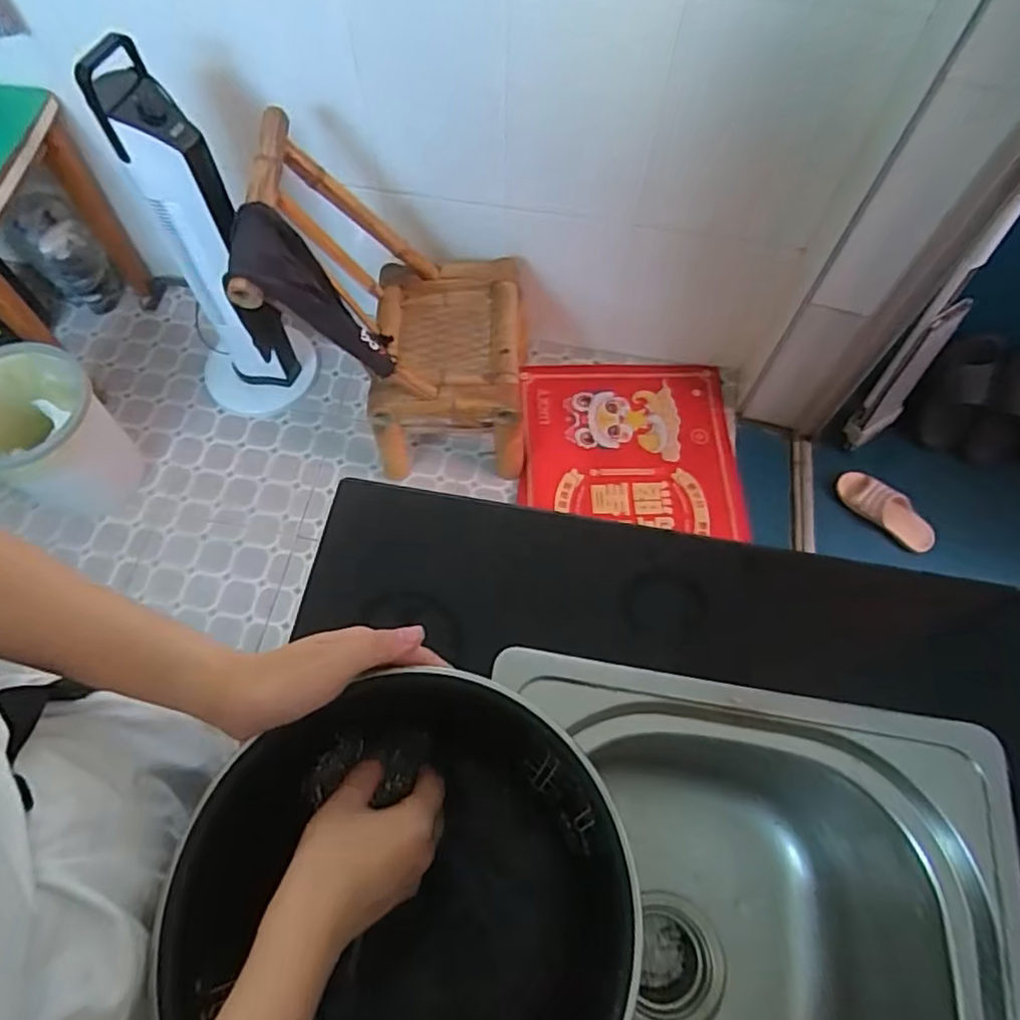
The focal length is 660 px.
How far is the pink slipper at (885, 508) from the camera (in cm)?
140.0
